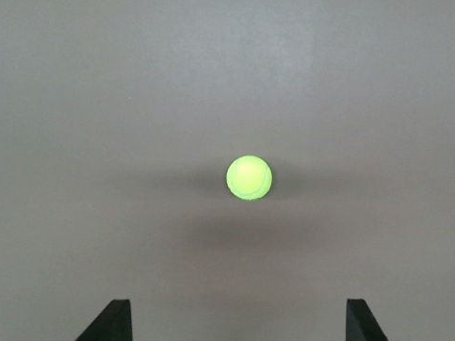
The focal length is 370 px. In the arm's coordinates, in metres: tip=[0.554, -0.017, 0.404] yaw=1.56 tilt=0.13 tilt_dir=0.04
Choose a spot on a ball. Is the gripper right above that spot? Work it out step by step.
Ball: at (248, 174)
Spot straight below the gripper: (253, 160)
Offset right in the picture ≈ -0.007 m
Offset up in the picture ≈ -0.018 m
Picture right, in the arm's axes = (cos(yaw), sin(yaw)) = (cos(1.56), sin(1.56)) = (0.011, 1.000)
Picture up, in the arm's axes = (-sin(yaw), cos(yaw)) = (-1.000, 0.011)
Move = offset right × picture right + offset up × picture up = -0.007 × (0.011, 1.000) + (-0.018) × (-1.000, 0.011) = (0.018, -0.007) m
Target = tip + move = (0.554, -0.017) + (0.018, -0.007) = (0.572, -0.024) m
Distance to move = √(0.018² + (-0.007)²) = 0.019 m
Lined up (within 0.02 m)? 0.019 < 0.02, so yes
